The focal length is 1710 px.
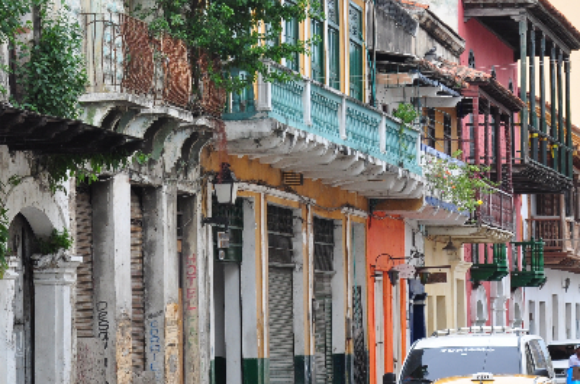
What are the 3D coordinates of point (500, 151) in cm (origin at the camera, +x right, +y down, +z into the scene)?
(587, -113, 4767)

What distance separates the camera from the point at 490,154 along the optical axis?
46.7m

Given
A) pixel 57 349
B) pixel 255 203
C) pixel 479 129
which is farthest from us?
pixel 479 129

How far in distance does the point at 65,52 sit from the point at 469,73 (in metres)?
22.8

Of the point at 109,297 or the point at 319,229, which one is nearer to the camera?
the point at 109,297

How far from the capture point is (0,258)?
18.5 m

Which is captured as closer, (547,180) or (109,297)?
(109,297)

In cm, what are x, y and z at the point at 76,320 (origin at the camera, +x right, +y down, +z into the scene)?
(-274, 165, 2185)

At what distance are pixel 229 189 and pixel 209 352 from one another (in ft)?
8.25

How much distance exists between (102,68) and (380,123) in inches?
460

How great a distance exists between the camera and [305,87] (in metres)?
27.8

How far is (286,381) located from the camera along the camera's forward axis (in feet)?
101

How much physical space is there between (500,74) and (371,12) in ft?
52.3

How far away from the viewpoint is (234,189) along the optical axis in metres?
26.2

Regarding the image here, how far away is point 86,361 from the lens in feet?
71.4

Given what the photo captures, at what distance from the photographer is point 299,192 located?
31.0 metres

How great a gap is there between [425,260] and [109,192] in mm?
20362

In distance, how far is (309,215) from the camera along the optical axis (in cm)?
3170

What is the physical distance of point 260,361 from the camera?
28266 millimetres

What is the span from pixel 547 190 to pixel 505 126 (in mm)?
6581

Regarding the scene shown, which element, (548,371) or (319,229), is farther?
(319,229)

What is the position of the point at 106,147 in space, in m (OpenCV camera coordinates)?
(-2.11, -0.52, 19.56)

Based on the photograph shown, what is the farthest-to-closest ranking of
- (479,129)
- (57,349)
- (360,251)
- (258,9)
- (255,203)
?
(479,129)
(360,251)
(255,203)
(258,9)
(57,349)
